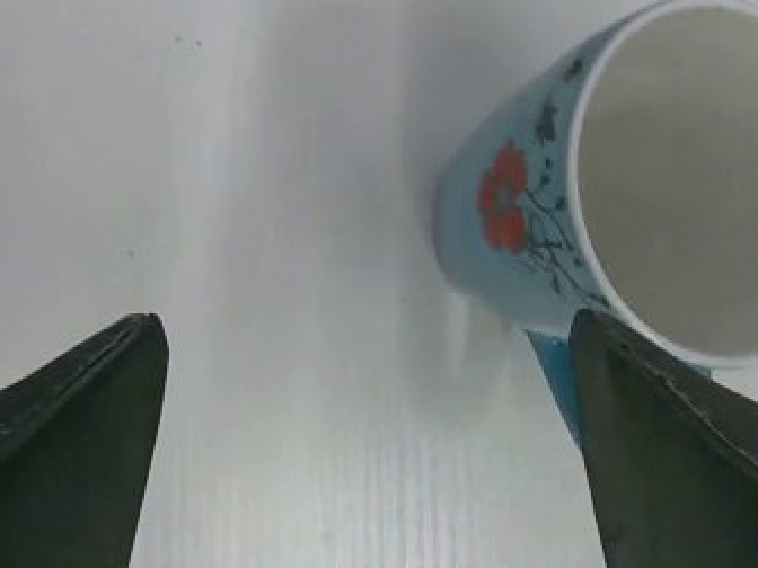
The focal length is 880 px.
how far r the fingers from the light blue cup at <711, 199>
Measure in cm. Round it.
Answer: Roughly 12 cm.
